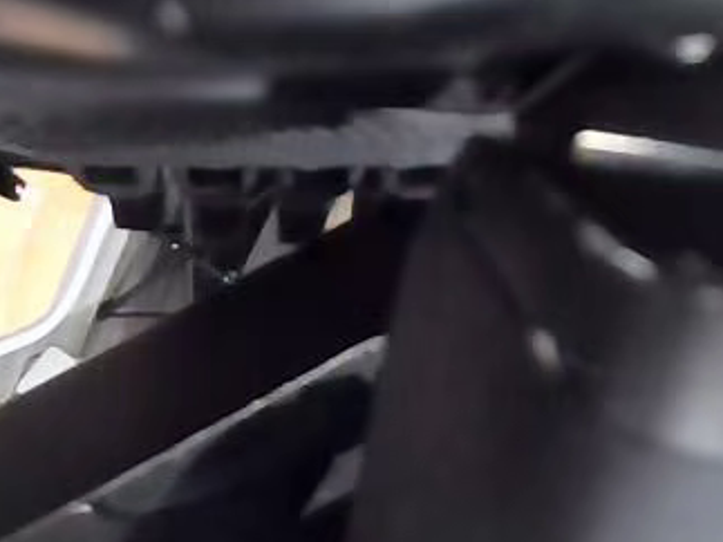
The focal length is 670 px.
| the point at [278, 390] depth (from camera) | 9.7 cm |
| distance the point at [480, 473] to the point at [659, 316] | 1.8 cm |
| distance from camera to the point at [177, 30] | 4.9 cm |
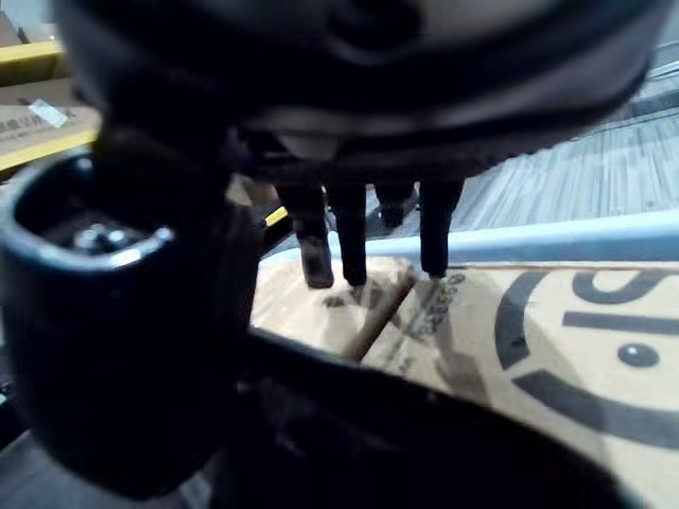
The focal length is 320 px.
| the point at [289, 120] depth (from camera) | 5.3 cm |
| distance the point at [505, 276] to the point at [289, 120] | 10.5 cm |
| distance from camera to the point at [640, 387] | 7.2 cm |
